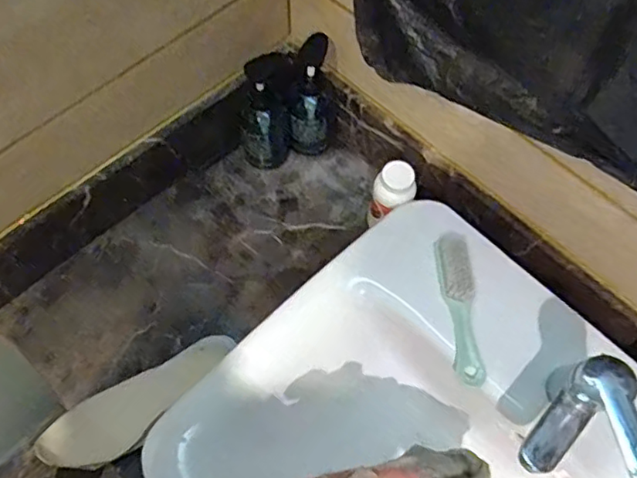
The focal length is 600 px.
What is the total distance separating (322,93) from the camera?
2.633ft

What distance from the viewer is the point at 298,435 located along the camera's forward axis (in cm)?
63.5

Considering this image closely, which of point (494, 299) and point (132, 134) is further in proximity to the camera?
point (132, 134)

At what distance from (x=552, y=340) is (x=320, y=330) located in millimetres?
246

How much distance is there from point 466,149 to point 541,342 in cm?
23.2

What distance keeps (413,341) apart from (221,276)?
0.844 feet

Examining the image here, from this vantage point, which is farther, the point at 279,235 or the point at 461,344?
the point at 279,235

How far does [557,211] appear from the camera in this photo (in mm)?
655

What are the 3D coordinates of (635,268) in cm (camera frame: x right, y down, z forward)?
(33.0, 3.1, 62.5)

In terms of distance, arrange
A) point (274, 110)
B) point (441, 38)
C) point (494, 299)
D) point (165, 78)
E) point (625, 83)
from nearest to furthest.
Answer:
point (625, 83)
point (441, 38)
point (494, 299)
point (165, 78)
point (274, 110)

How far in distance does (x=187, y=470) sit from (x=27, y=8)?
1.523 ft

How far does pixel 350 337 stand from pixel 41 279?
39.5cm

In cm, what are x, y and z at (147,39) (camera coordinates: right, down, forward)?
(-19.0, -22.1, 66.7)

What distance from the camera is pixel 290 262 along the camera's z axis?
0.778 meters

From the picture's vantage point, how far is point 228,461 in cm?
60.3

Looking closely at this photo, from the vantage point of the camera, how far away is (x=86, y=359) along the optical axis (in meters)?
0.723

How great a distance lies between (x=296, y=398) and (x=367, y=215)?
0.896 ft

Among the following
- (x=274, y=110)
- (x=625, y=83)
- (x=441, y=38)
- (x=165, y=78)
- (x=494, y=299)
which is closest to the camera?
(x=625, y=83)

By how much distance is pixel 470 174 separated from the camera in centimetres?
71.2

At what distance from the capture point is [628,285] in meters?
0.640

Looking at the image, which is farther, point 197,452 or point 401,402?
point 401,402

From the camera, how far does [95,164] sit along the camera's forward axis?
710 mm

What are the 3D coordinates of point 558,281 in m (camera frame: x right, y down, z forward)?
(0.281, 0.050, 0.701)
